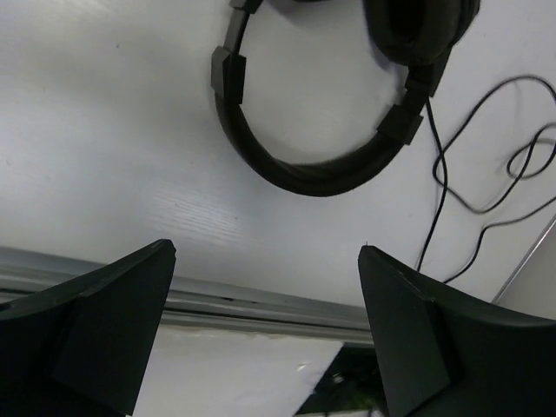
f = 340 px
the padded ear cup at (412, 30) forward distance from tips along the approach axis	0.15m
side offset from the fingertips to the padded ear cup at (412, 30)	0.09m to the right
